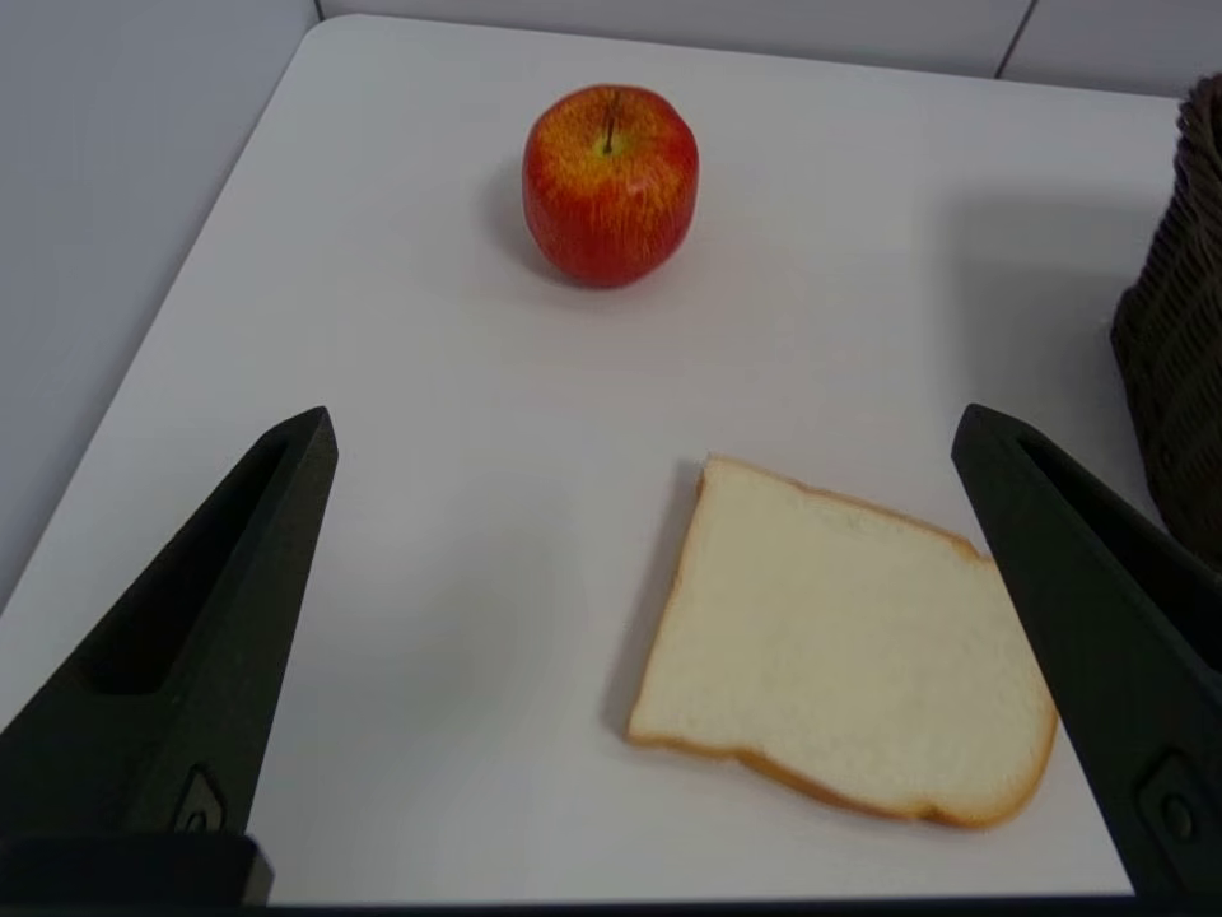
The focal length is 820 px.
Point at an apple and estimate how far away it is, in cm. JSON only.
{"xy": [612, 161], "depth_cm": 32.9}
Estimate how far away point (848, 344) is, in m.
0.369
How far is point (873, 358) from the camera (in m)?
0.365
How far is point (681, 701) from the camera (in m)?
0.269
